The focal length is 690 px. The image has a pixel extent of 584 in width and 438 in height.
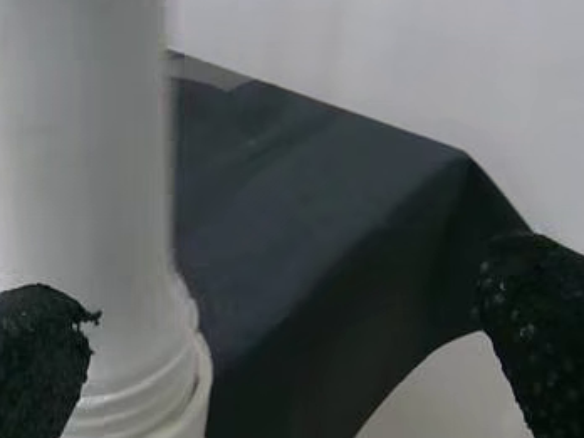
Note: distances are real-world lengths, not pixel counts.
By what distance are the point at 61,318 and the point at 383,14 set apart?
401mm

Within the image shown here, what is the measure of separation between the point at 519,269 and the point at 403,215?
27.8 centimetres

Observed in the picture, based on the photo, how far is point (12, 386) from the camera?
0.244 ft

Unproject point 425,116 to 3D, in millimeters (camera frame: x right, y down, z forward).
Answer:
(87, -67, 459)

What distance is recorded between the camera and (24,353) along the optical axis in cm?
7.9

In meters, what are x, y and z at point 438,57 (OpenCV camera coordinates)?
(0.093, -0.102, 0.444)

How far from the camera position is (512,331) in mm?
91

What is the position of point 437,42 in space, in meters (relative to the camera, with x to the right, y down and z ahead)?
(0.091, -0.111, 0.442)

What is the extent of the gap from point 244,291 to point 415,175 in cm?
16.8

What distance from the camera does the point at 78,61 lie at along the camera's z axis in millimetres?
124

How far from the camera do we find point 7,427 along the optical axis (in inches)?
2.78

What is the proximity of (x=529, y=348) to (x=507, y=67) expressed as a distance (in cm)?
36.9

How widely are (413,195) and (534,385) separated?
30.4 centimetres

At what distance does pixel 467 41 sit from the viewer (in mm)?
432

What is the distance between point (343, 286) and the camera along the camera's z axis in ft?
1.008

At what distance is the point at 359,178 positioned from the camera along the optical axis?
39.2cm

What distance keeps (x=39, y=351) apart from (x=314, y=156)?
1.100ft

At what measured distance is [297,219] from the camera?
0.340 metres
